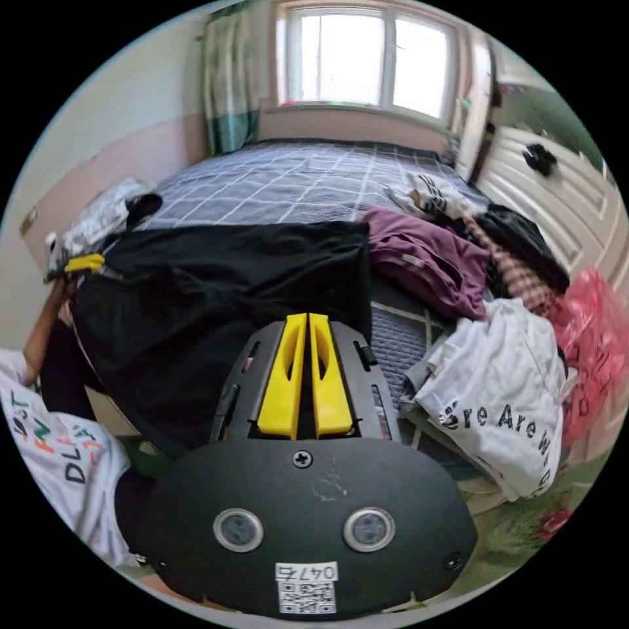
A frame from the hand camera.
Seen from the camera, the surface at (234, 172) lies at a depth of 76.5 cm.
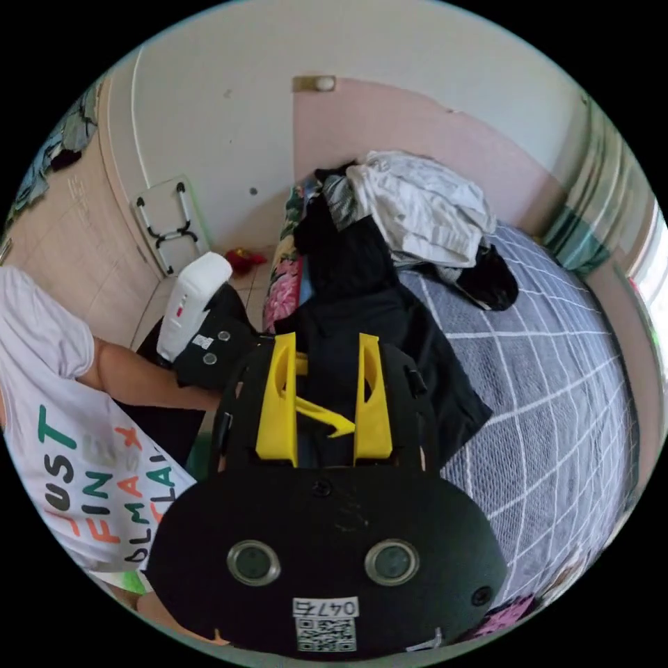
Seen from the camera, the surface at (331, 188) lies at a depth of 39.4 cm.
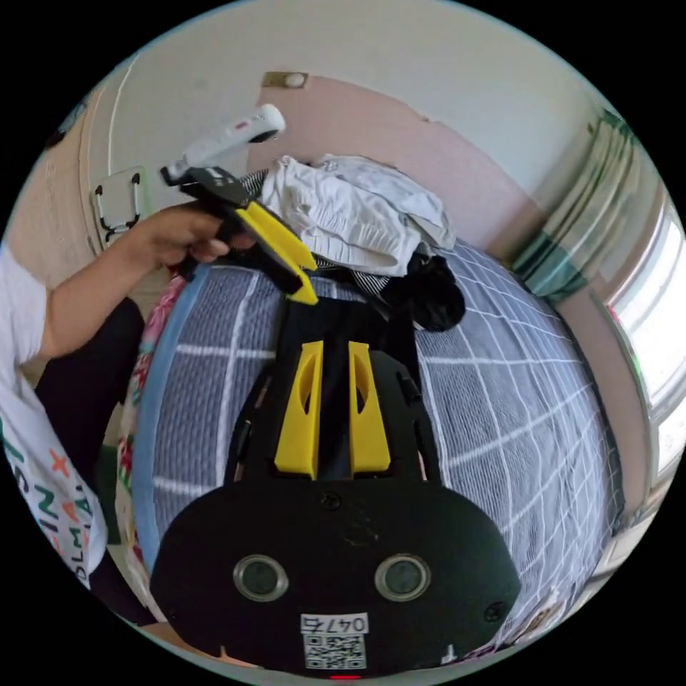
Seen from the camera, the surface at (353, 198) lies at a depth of 41.4 cm.
